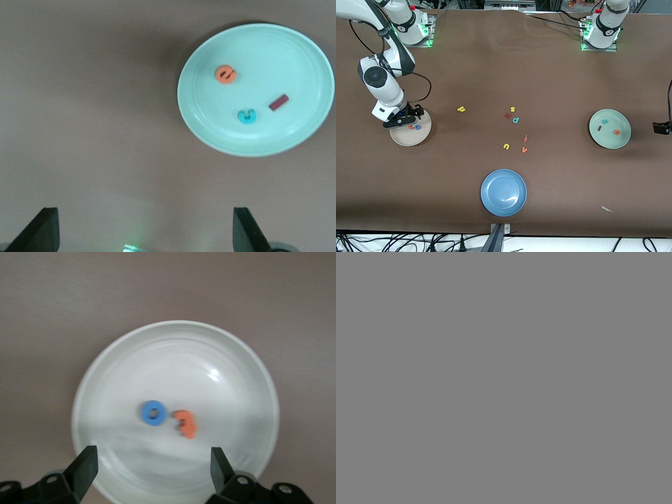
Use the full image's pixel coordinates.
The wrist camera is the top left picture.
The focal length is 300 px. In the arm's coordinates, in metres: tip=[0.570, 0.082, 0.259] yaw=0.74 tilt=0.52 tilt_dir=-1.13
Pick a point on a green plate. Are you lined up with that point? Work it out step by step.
Green plate: pixel (301, 61)
Where the gripper would land: (190, 39)
Error right in the image: about 0.140 m
Error up in the image: about -0.020 m
Image right, in the arm's axes = (cos(yaw), sin(yaw)) = (cos(0.74), sin(0.74)) = (0.738, 0.674)
Image up, in the arm's axes = (-sin(yaw), cos(yaw)) = (-0.674, 0.738)
Move = error right * image right + error up * image up = 0.140 * (0.738, 0.674) + (-0.020) * (-0.674, 0.738) = (0.117, 0.080) m
Goal = tip + move = (0.570, 0.082) + (0.117, 0.080) = (0.687, 0.162) m
Distance to move = sqrt(0.117^2 + 0.080^2) = 0.142 m
Lined up (within 0.02 m)? 0.142 >= 0.02, so no
